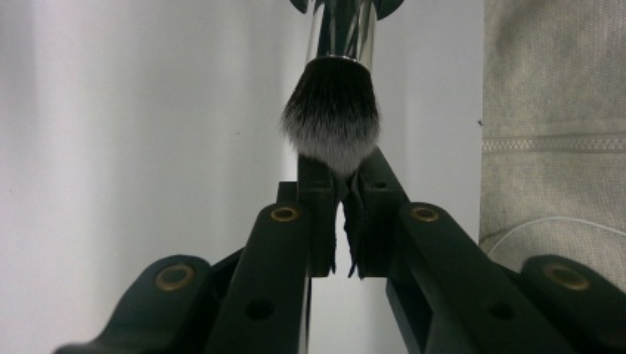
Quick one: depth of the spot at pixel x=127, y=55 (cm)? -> Depth: 17.3cm.
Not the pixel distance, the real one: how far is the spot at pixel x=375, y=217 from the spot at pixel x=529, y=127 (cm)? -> 19.4cm
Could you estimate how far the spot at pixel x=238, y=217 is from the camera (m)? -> 0.182m.
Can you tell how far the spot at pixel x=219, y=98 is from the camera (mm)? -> 178mm from the camera.
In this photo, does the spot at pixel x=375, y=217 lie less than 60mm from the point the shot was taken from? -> No
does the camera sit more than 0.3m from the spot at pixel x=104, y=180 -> No
